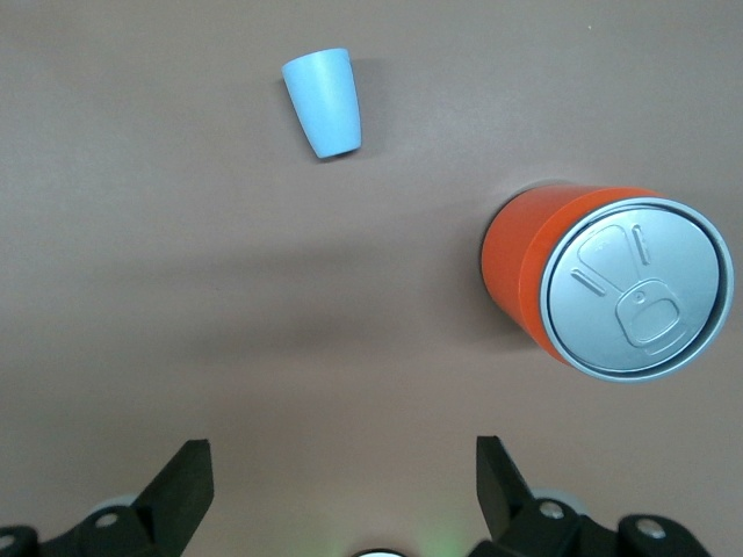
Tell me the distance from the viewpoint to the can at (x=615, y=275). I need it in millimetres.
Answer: That's 384 mm.
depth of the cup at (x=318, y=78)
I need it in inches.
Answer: 19.1 in from the camera.
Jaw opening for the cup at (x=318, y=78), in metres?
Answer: About 0.069 m across.
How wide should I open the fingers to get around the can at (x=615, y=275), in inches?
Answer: Maybe 6.4 in.
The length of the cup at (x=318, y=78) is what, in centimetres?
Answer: Roughly 10.6 cm at its longest.
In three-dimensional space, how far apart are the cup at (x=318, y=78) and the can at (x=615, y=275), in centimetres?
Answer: Straight line: 35.8 cm.
